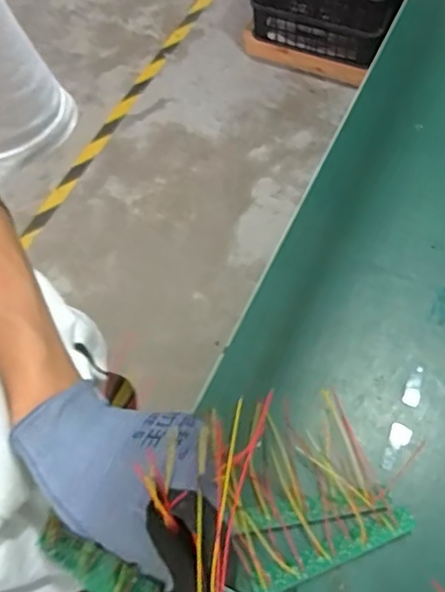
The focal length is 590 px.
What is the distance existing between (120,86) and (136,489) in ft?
5.87

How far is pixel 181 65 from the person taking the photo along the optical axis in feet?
6.16

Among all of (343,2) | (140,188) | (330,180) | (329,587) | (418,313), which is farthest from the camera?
(140,188)

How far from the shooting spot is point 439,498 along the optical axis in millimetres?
660

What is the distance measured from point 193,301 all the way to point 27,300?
1199 millimetres

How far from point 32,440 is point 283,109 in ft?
5.33

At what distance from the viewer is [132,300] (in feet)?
5.33

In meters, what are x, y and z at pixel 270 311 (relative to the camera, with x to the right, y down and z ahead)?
(0.063, 0.015, 0.762)

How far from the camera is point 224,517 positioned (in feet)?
1.12

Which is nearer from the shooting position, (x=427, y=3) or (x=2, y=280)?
(x=2, y=280)

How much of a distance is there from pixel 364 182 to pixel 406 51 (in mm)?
299

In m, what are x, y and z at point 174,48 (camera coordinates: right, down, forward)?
(-0.162, -0.841, 1.889)

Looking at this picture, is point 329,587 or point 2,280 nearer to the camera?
point 2,280

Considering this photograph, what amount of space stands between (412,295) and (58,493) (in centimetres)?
52.0

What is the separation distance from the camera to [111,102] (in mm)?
1901

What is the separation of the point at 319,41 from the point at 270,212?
55.6 centimetres

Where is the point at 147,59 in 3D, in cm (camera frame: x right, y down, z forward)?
(-25.4, -81.0, 191.6)

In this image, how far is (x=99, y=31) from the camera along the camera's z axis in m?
2.02

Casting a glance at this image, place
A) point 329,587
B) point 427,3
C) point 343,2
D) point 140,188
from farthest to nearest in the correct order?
point 140,188
point 343,2
point 427,3
point 329,587

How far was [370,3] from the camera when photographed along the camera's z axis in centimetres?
144.3

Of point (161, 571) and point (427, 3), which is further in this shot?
point (427, 3)

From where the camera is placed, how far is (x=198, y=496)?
1.101 feet

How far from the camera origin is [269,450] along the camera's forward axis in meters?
0.68
